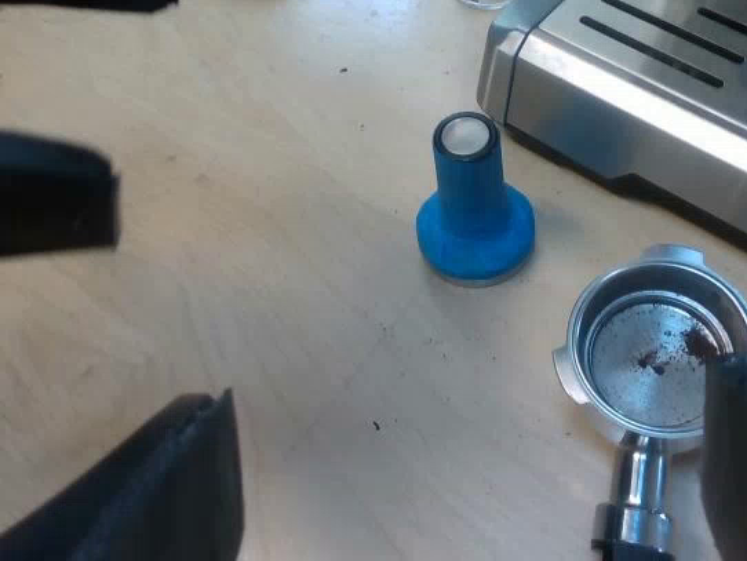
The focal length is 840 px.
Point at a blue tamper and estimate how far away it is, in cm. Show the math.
Pixel: (473, 210)
Edge pixels: (429, 197), (527, 197)
Size in the image = 527 − 429 = 98 px
Real size ≈ 4.2 cm
Distance from the camera = focal length × real size ÷ size in the image = 840 × 4.2 ÷ 98 = 36.0 cm
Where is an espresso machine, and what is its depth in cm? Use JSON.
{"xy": [718, 51], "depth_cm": 34.3}
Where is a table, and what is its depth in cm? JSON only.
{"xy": [276, 312], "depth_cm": 35.6}
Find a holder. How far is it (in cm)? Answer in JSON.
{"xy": [663, 346], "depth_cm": 28.4}
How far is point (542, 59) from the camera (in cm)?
34.9
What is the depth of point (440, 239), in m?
0.348
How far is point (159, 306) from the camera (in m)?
0.362
